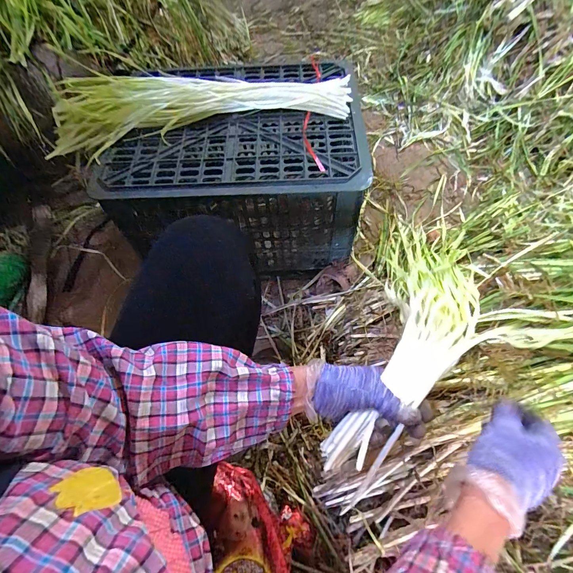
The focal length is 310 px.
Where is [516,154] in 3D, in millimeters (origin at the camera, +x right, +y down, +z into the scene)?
(673, -386, 921)

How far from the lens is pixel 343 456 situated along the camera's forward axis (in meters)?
0.369

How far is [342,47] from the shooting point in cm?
120.3

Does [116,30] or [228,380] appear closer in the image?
[228,380]

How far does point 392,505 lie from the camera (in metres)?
0.482

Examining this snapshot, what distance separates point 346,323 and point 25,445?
21.63 inches

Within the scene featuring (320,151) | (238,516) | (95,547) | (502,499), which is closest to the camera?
(95,547)

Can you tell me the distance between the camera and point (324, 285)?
0.740m

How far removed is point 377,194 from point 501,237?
13.01 inches

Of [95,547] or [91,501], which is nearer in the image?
[95,547]

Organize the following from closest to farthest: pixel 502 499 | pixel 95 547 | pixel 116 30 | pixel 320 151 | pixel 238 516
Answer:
pixel 95 547 → pixel 502 499 → pixel 238 516 → pixel 320 151 → pixel 116 30

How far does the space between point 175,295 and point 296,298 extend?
327 millimetres

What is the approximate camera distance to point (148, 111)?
58.1 cm

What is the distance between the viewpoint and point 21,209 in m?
0.884

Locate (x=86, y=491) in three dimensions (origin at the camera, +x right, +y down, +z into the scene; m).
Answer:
(-0.137, 0.141, 0.216)

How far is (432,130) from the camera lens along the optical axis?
0.991 metres

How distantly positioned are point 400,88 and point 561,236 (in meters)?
0.656

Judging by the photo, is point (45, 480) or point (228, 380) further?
point (228, 380)

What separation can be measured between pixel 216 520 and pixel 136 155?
620 millimetres

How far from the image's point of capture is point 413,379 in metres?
0.378

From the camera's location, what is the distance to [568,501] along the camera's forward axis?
484 millimetres

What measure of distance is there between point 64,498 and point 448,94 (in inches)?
50.05

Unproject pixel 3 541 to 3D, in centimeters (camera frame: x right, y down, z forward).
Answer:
(-15.3, 13.7, 17.0)
